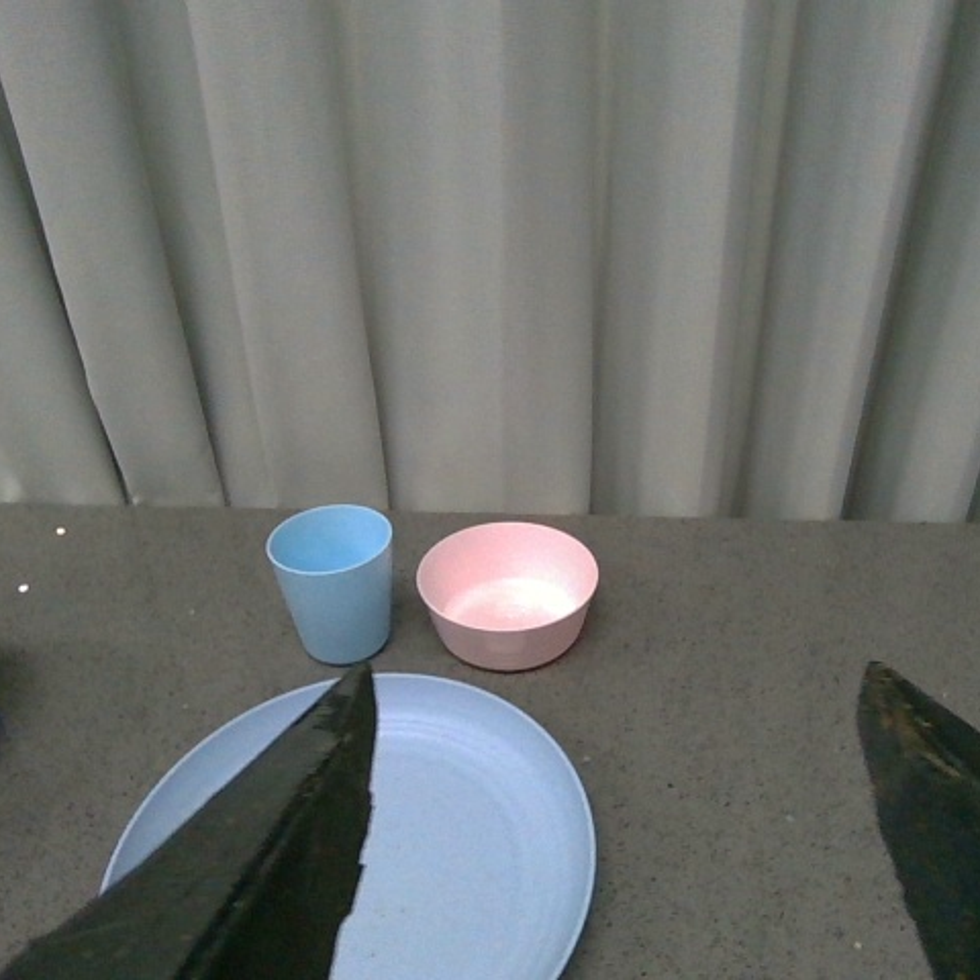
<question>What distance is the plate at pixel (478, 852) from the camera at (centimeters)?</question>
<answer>40</answer>
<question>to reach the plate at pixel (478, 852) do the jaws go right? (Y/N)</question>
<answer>N.</answer>
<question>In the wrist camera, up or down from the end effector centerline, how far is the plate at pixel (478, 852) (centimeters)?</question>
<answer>down 28</answer>
